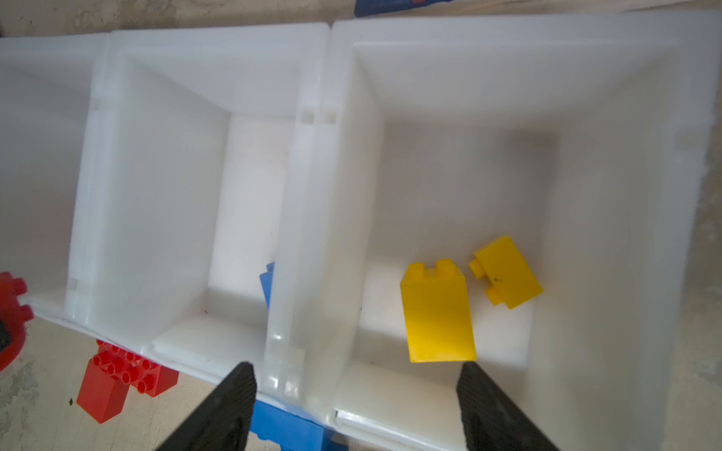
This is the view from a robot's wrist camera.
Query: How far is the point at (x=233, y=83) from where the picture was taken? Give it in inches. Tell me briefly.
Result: The point at (x=233, y=83) lies at roughly 6.2in from the camera.
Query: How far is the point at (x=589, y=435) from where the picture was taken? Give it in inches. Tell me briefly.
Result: The point at (x=589, y=435) lies at roughly 3.9in from the camera.
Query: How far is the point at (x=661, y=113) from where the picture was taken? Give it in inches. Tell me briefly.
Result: The point at (x=661, y=113) lies at roughly 3.4in from the camera.
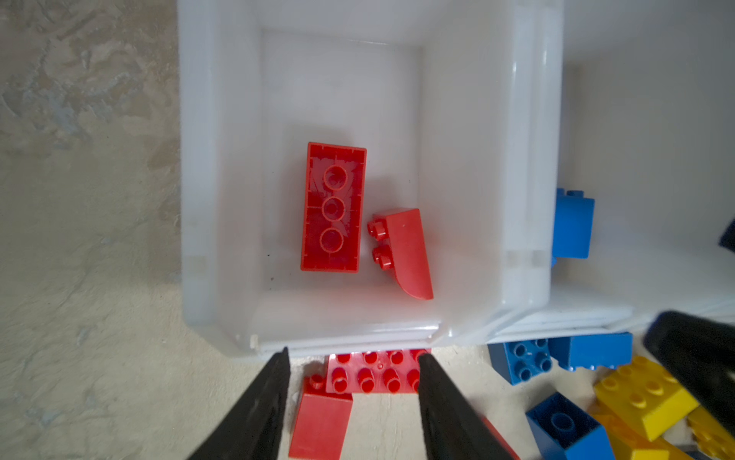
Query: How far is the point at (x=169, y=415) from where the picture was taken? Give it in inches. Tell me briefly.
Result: The point at (x=169, y=415) lies at roughly 6.1in from the camera.
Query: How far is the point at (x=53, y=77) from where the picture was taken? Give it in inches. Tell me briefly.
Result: The point at (x=53, y=77) lies at roughly 5.5in from the camera.
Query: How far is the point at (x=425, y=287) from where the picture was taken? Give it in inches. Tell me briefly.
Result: The point at (x=425, y=287) lies at roughly 5.5in from the camera.
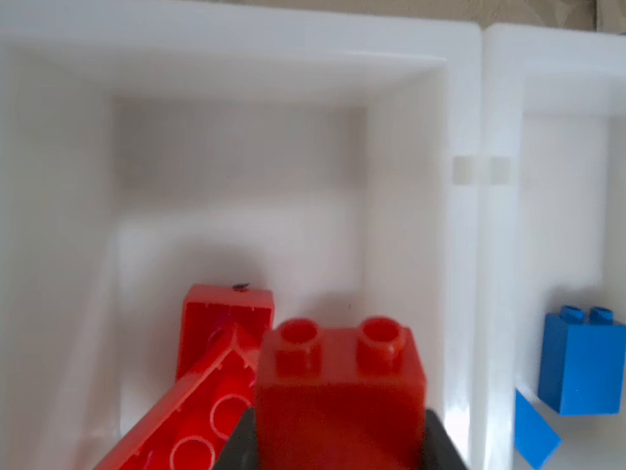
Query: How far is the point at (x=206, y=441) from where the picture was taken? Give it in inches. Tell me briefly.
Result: The point at (x=206, y=441) lies at roughly 5.5in from the camera.
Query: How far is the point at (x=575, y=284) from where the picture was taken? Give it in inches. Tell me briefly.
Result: The point at (x=575, y=284) lies at roughly 7.9in from the camera.
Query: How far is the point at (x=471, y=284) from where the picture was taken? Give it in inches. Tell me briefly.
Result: The point at (x=471, y=284) lies at roughly 4.4in from the camera.
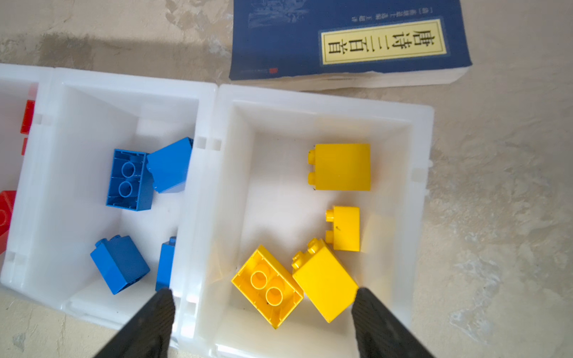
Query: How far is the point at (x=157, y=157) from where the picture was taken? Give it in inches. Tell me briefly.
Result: The point at (x=157, y=157) lies at roughly 7.5in from the camera.
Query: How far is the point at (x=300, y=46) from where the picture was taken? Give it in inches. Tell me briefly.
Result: The point at (x=300, y=46) lies at roughly 8.0in from the camera.
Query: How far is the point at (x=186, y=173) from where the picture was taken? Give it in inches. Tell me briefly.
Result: The point at (x=186, y=173) lies at roughly 7.4in from the camera.
